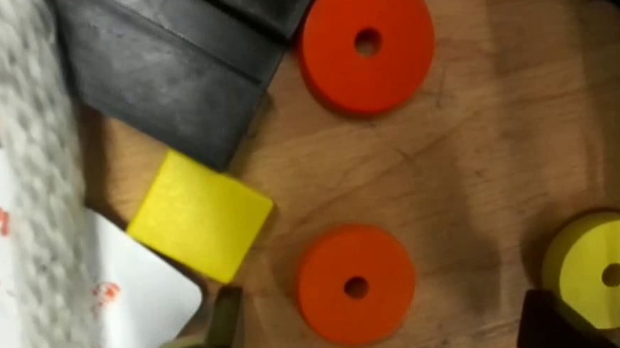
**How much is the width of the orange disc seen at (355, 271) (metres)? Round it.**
0.04 metres.

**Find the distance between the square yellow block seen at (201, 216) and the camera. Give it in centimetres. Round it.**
14 centimetres.

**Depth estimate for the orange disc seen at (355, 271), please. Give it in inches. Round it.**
6 inches.

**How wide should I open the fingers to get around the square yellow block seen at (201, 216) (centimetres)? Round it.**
3 centimetres.

